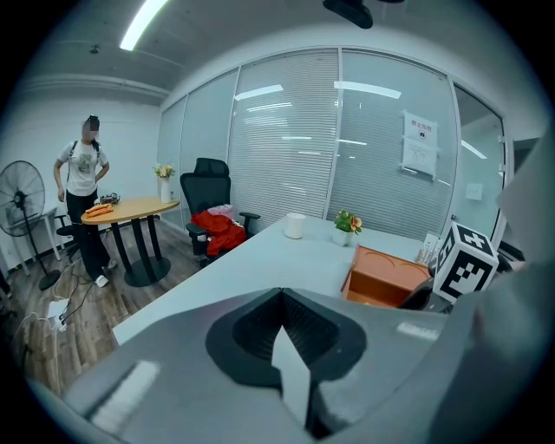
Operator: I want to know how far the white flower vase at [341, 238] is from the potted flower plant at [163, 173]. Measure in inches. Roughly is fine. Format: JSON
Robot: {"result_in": 54}
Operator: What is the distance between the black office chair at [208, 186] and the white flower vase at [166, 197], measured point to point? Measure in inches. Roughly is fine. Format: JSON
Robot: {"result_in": 16}
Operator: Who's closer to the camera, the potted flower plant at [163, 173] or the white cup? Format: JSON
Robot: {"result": "white cup"}
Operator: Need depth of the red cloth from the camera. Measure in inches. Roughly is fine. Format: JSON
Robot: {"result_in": 37}
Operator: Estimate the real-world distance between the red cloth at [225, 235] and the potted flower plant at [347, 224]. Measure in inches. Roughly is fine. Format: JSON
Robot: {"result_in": 32}
